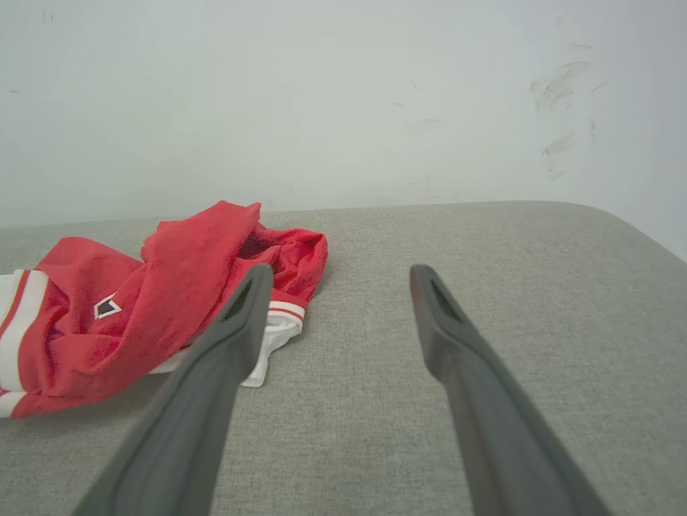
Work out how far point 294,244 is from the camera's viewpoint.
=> 294mm
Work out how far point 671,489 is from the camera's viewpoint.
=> 162mm
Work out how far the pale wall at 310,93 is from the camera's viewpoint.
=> 522mm
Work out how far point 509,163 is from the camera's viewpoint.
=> 574mm
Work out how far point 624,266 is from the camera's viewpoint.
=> 312mm
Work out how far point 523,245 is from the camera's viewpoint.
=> 344mm
